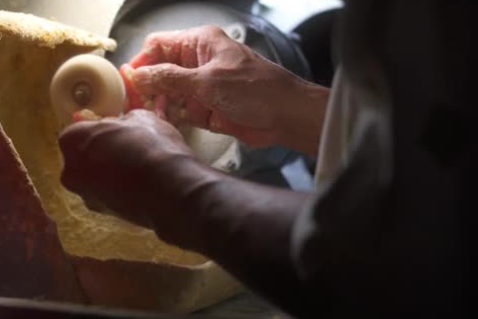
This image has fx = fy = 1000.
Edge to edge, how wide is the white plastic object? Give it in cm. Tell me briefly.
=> I'd estimate 7.0 cm.
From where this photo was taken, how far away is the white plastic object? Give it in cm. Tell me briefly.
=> Depth: 95.2 cm.
